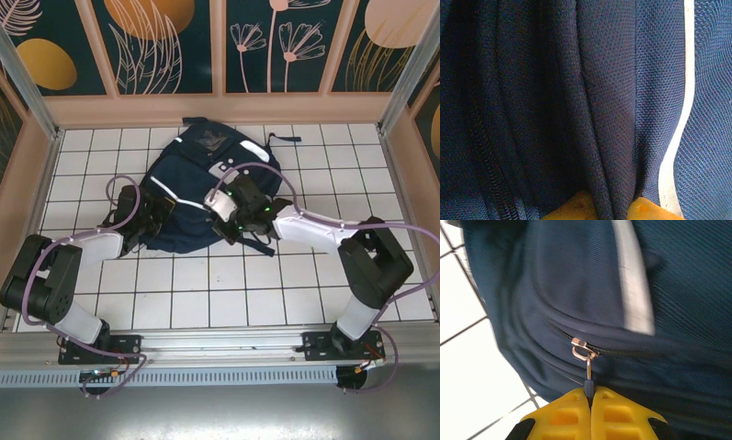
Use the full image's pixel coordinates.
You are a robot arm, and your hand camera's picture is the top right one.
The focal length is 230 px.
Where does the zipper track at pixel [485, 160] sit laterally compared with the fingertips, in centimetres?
Probably 5.5 cm to the left.
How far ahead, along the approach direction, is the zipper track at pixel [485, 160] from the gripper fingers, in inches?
Still 0.6 in.
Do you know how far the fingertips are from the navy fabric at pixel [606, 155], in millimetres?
It's 31 mm.
